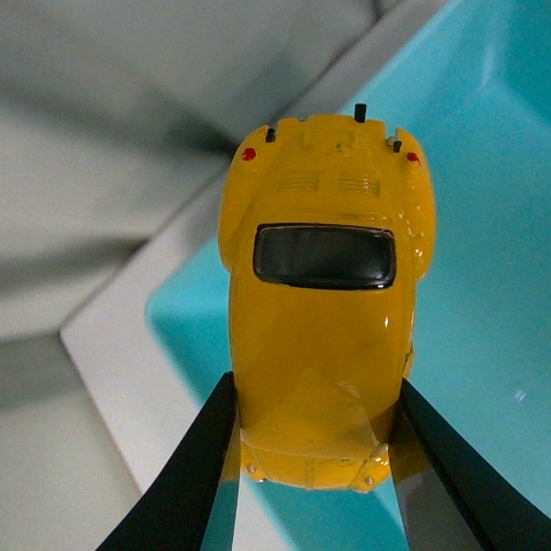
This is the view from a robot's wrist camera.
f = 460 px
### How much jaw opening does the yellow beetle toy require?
3.6 cm.

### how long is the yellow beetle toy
7.9 cm.

